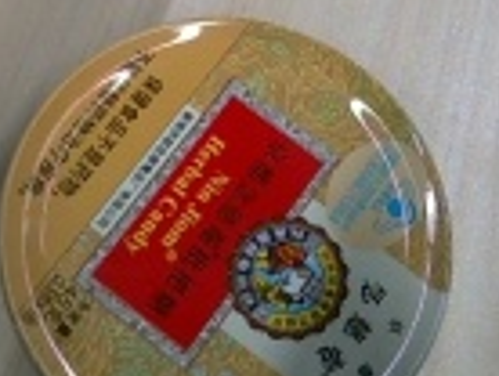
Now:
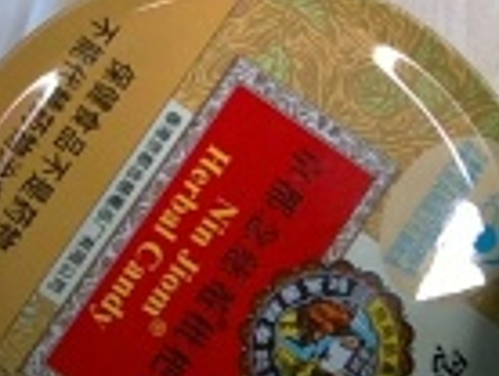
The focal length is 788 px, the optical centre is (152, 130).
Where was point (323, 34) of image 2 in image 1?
moved
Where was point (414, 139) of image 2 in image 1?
moved
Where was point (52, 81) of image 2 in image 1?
moved
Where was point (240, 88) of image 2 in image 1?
moved
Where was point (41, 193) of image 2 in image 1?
moved
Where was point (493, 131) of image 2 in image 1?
moved
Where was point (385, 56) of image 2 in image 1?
moved
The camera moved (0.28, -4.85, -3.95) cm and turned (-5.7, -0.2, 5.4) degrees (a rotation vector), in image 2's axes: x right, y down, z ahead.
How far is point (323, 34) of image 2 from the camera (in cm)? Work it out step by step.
In image 1: it moved, so can't triangulate
Depth by eye ≈ 8.1 cm
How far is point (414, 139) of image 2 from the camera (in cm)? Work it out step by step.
In image 1: it moved, so can't triangulate
Depth by eye ≈ 8.0 cm
